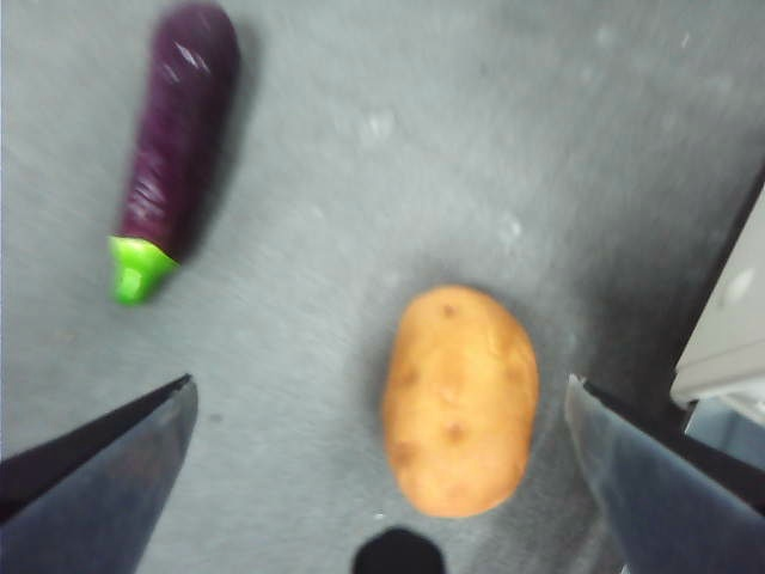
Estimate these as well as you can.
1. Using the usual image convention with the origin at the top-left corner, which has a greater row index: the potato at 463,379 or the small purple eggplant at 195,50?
The potato
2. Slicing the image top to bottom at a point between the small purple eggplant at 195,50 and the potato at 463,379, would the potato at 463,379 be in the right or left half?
Right
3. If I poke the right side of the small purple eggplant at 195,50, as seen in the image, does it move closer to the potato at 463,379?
No
